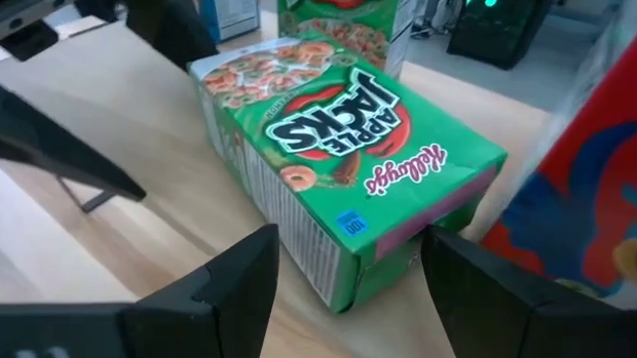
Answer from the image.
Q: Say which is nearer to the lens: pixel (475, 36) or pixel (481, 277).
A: pixel (481, 277)
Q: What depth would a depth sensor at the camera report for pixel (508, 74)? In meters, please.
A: about 2.403 metres
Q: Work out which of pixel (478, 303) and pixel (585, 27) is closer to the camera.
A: pixel (478, 303)
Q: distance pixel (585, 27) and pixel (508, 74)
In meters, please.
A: about 0.990 metres
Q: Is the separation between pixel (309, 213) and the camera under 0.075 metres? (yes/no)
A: no
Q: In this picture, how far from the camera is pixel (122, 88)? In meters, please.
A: about 0.213 metres
